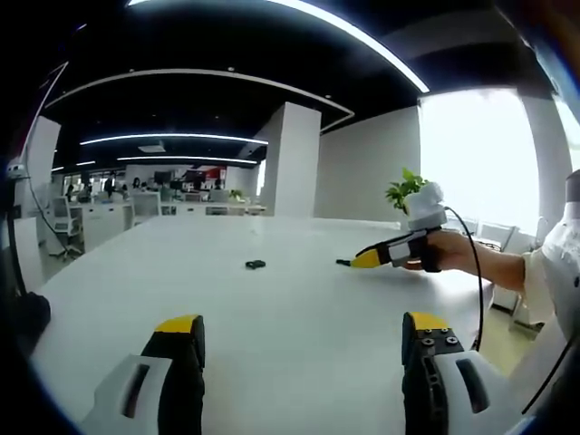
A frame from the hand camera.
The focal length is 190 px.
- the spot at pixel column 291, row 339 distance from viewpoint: 0.14m.
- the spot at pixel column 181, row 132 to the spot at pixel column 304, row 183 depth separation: 0.54m.
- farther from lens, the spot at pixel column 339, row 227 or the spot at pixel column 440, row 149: The spot at pixel column 440, row 149.
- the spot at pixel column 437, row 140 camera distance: 1.89m.
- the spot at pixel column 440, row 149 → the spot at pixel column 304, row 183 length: 2.27m.
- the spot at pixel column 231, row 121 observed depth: 3.62m.
